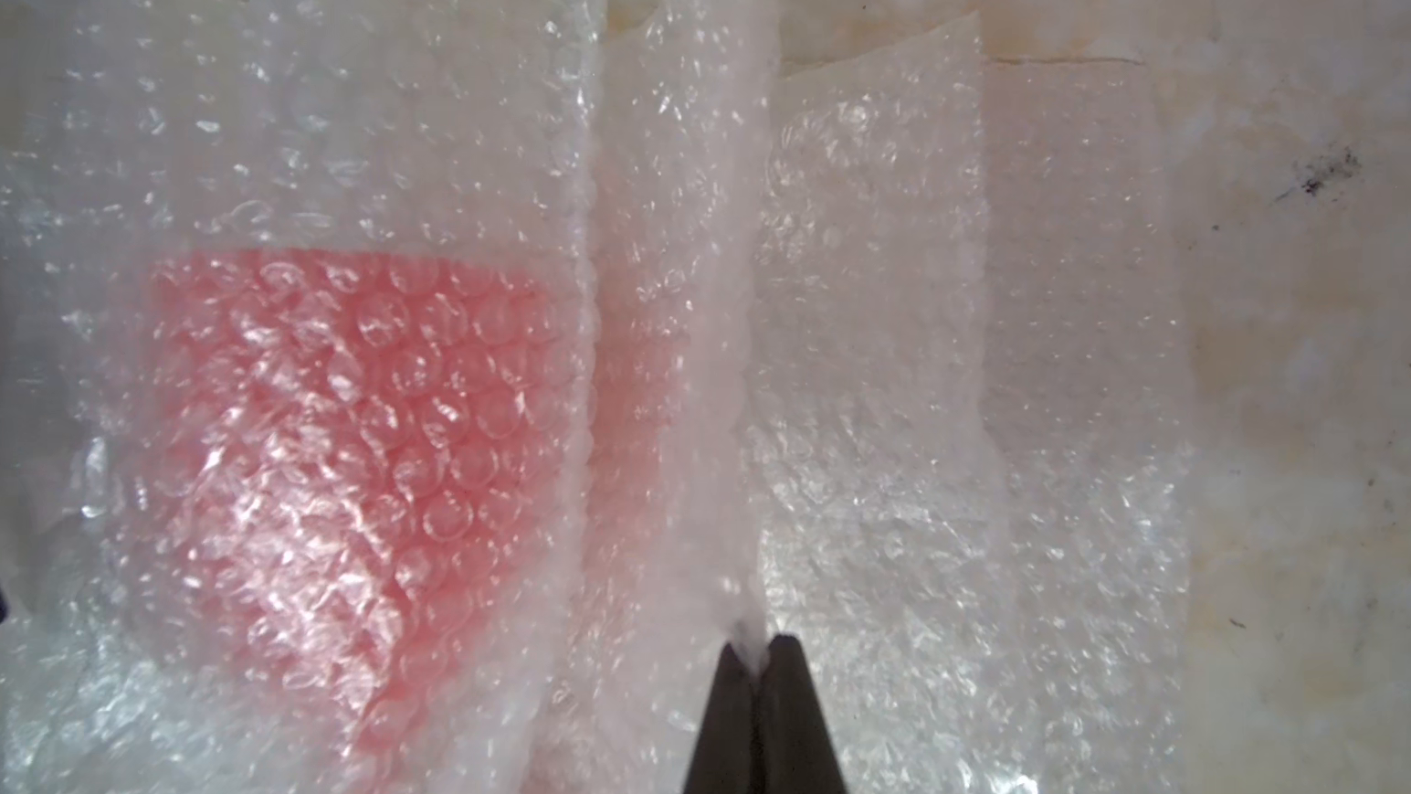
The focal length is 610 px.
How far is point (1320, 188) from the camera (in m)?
0.21
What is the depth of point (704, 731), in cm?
7.4
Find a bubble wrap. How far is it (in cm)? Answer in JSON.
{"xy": [1087, 350], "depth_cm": 20.8}
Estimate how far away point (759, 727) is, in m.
0.07
